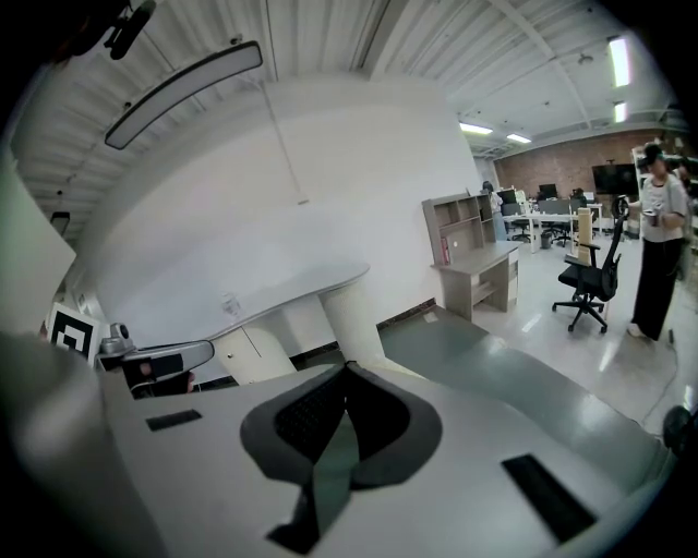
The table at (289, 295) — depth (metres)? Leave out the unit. 0.82
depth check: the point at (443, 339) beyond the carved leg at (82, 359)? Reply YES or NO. Not in the image
